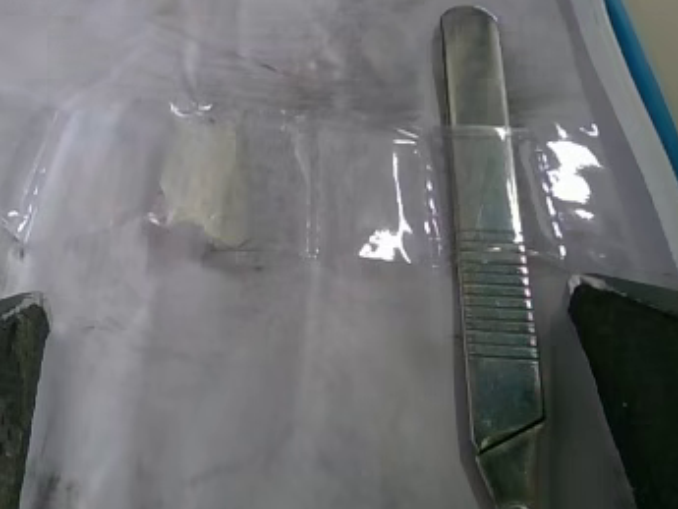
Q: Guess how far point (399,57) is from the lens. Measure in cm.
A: I'd estimate 14.5 centimetres.
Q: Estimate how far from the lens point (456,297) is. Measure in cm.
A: Approximately 10.9 centimetres.
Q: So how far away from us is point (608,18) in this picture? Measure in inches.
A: Its depth is about 6.0 inches.
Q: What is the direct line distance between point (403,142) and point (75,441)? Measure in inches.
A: roughly 2.8 inches
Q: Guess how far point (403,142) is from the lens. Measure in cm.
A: About 12.9 centimetres from the camera.
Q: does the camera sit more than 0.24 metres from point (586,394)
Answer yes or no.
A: No.
